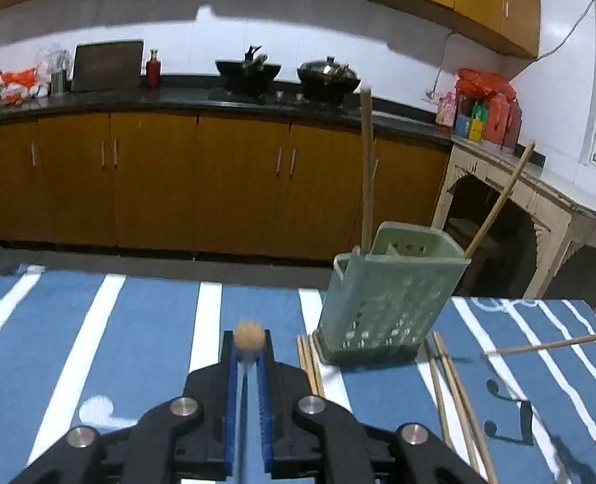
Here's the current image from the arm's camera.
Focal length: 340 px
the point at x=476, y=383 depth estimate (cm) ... 35.5
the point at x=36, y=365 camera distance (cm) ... 24.8
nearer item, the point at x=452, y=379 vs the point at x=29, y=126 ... point at x=452, y=379
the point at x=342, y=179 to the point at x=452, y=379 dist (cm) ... 122.9
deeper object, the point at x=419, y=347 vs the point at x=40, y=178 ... point at x=40, y=178
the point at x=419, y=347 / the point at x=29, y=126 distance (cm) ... 166.3
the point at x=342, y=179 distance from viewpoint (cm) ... 149.5
